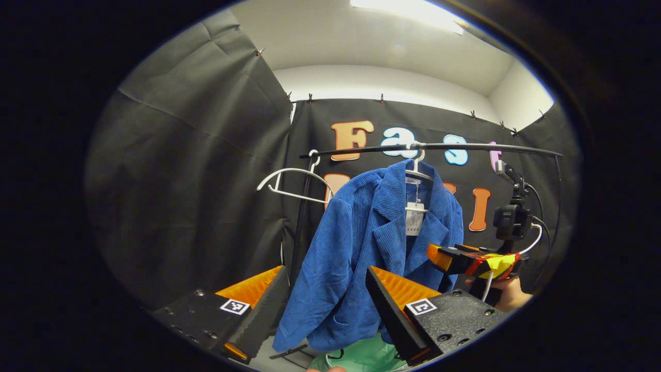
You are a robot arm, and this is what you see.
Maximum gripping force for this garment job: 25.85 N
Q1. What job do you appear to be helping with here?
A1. Handling clothes on a hanging rail

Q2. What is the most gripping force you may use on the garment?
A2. 25.85 N

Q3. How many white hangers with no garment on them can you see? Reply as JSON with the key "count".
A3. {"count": 1}

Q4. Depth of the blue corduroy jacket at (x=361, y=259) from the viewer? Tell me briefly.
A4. Estimated at 29.1cm.

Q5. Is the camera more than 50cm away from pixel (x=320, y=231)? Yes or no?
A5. no

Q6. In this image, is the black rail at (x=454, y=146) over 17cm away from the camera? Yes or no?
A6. yes

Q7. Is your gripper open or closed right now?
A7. Your question's answer is that my gripper is open.

